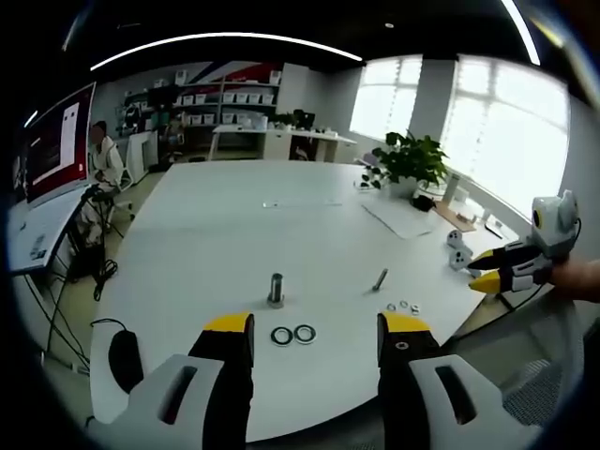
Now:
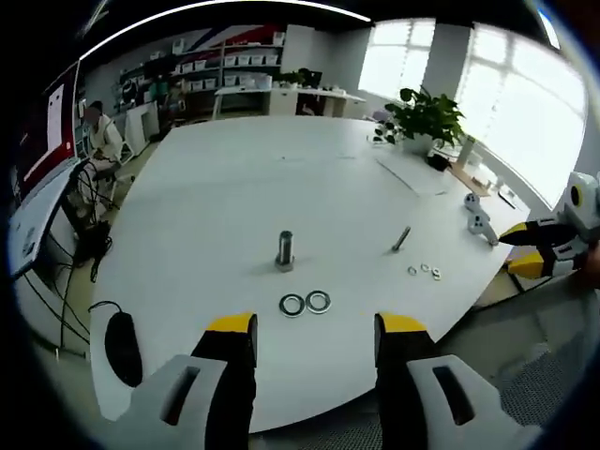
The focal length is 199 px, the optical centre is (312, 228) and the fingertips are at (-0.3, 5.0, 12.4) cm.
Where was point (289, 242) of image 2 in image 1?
[279, 283]
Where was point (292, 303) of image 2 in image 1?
[282, 334]
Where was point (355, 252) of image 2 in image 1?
[339, 292]
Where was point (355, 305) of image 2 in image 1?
[339, 336]
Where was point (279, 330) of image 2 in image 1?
[271, 356]
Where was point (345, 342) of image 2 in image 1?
[329, 368]
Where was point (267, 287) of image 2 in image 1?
[260, 320]
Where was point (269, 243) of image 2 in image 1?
[262, 283]
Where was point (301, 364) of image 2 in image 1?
[290, 385]
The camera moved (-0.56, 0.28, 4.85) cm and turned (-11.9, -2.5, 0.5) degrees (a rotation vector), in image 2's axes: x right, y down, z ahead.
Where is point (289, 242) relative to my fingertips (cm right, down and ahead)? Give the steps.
Match in image 1: (279, 283)
Lens distortion: small
With the camera's turn undone = (279, 283) rotated by (11.9, 2.5, -0.5) degrees = (289, 240)
Parallax in y = 240 - 242 = -2 px, too small to triangulate
Estimated depth ≈ 26.2 cm
Right of the camera = (x - centre x) * depth / focal length = (289 - 312) * 26.2 / 199 = -3.0 cm
Down from the camera = (y - centre y) * depth / focal length = (242 - 228) * 26.2 / 199 = 1.8 cm
Offset = (right, down, depth) - fingertips = (-3.0, 1.8, 26.2) - (-0.3, 5.0, 12.4) = (-2.7, -3.2, 13.8) cm
Between the fingers? no
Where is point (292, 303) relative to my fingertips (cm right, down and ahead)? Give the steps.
Match in image 1: (282, 334)
Lens distortion: too large to triangulate
Estimated depth ≈ 26.1 cm
Right of the camera ≈ -2.8 cm
Down from the camera ≈ 10.4 cm
Offset = (right, down, depth) - fingertips = (-2.8, 10.4, 26.1) - (-0.3, 5.0, 12.4) = (-2.5, 5.4, 13.7) cm
Between the fingers? no
